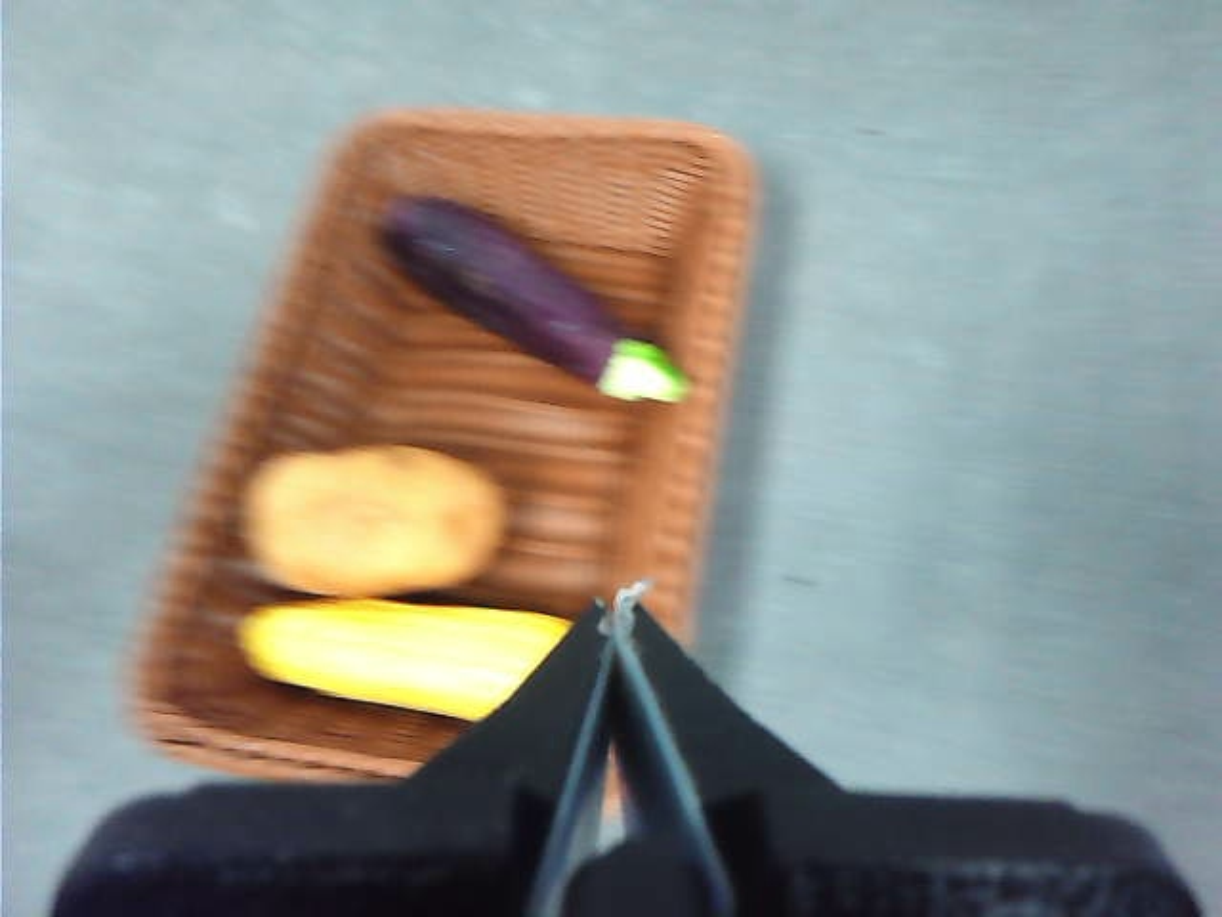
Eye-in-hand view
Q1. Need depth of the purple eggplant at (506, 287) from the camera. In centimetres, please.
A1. 37.1 cm or so.

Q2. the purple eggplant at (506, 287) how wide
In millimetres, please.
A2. About 39 mm across.

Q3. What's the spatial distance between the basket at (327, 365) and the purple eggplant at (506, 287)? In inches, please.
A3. It's about 3.4 in.

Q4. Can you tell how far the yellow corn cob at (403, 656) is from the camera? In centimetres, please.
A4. Somewhere near 31.3 cm.

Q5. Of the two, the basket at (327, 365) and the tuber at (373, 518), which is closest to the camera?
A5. That would be the tuber.

